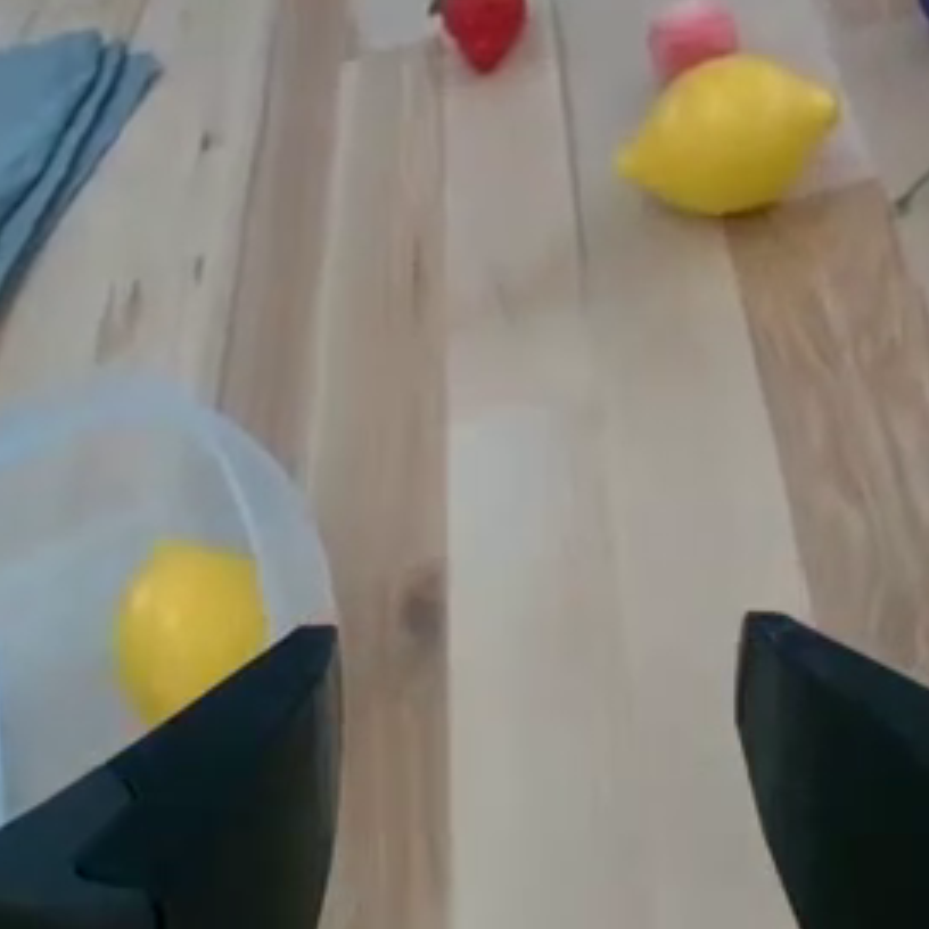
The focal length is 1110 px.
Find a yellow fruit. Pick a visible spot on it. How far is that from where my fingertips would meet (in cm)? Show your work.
Where the fingertips would meet: pixel (534, 668), depth ≈ 11.0 cm
Yellow fruit: pixel (718, 151), depth ≈ 31.4 cm
Forward = object depth − fingertip depth = 31.4 − 11.0 = 20.4 cm
Right of the fingertips ≈ 7.2 cm
Down from the fingertips ≈ -11.1 cm
Distance = √(forward² + right² + down²) = √(20.4² + 7.2² + (-11.1)²) = 24.3 cm
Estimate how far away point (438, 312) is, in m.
0.354
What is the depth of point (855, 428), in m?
0.281
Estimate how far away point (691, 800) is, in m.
0.239
